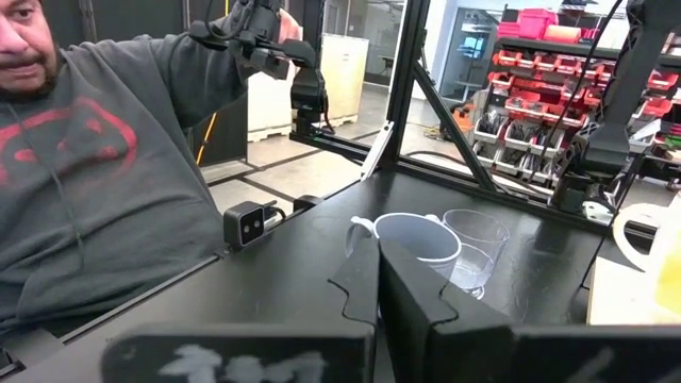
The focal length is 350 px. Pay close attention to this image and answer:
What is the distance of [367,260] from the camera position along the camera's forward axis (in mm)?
85

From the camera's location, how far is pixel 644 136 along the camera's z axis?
71.07 inches

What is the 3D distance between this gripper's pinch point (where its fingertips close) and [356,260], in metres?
0.025

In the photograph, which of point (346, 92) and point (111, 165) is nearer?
point (111, 165)

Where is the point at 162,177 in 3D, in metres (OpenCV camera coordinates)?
(-0.338, -0.031, 0.643)

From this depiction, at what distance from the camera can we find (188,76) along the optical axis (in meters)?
0.644

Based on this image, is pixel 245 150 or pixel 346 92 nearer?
pixel 245 150

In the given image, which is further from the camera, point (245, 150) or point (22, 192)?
point (245, 150)

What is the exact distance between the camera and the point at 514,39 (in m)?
2.024

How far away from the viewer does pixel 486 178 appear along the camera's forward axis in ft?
2.278

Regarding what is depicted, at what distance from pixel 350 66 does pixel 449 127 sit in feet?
11.290

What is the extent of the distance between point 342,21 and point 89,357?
15.739 feet

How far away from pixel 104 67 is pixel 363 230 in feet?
1.817

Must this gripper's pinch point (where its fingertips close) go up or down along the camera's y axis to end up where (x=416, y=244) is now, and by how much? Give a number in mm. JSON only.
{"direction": "down", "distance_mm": 37}

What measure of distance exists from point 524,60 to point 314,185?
168.6 centimetres

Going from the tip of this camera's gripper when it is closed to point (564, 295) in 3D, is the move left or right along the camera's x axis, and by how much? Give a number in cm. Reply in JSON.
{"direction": "right", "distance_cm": 26.9}

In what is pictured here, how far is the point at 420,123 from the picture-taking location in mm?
3250

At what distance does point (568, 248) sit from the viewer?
541 millimetres

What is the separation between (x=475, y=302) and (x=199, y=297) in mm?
343

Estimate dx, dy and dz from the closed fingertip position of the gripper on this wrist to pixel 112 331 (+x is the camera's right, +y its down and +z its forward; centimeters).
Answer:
(-21.3, 10.3, 19.0)

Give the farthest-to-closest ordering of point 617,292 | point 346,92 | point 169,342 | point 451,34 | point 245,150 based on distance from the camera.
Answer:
point 451,34 → point 346,92 → point 245,150 → point 617,292 → point 169,342

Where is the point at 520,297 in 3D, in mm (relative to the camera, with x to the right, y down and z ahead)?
(216, 125, 413)

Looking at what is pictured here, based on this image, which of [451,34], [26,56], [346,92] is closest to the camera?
[26,56]

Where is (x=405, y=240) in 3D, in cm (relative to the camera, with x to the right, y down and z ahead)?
(7.0, 5.2, 37.8)

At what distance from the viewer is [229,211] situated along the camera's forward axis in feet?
1.379

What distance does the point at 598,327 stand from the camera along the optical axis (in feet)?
0.112

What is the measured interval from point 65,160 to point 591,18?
319.0cm
